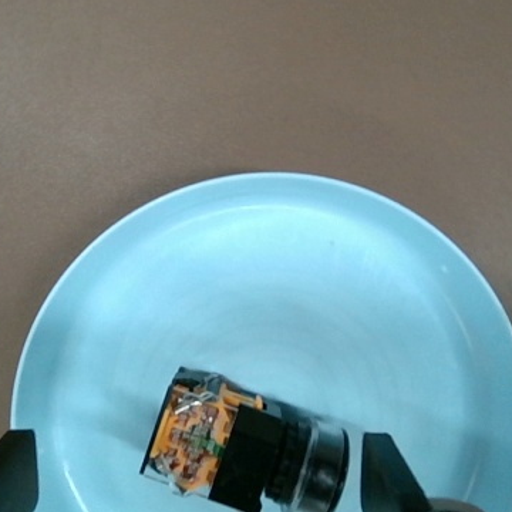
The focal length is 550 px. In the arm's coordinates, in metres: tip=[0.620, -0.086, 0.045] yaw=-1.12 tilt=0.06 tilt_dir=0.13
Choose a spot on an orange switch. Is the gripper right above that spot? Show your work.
Orange switch: pixel (243, 451)
Going straight down, the gripper lands at: (201, 436)
Offset right in the picture ≈ 0.014 m
Offset up in the picture ≈ -0.006 m
Picture right, in the arm's axes = (cos(yaw), sin(yaw)) = (cos(-1.12), sin(-1.12)) = (0.436, -0.900)
Picture up, in the arm's axes = (-sin(yaw), cos(yaw)) = (0.900, 0.436)
Move = offset right × picture right + offset up × picture up = 0.014 × (0.436, -0.900) + (-0.006) × (0.900, 0.436) = (0.001, -0.015) m
Goal = tip + move = (0.620, -0.086) + (0.001, -0.015) = (0.621, -0.101) m
Length of the move = √(0.001² + (-0.015)²) = 0.015 m
Lined up (within 0.02 m)? 0.015 < 0.02, so yes
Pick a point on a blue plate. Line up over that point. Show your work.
Blue plate: pixel (273, 262)
Going straight down, the gripper lands at: (201, 436)
Offset right in the picture ≈ 0.027 m
Offset up in the picture ≈ 0.057 m
Picture right, in the arm's axes = (cos(yaw), sin(yaw)) = (cos(-1.12), sin(-1.12)) = (0.436, -0.900)
Picture up, in the arm's axes = (-sin(yaw), cos(yaw)) = (0.900, 0.436)
Move = offset right × picture right + offset up × picture up = 0.027 × (0.436, -0.900) + 0.057 × (0.900, 0.436) = (0.063, 0.001) m
Goal = tip + move = (0.620, -0.086) + (0.063, 0.001) = (0.683, -0.085) m
Length of the move = √(0.063² + 0.001²) = 0.063 m
Lined up before the move (within 0.02 m)? 0.063 ≥ 0.02, so no
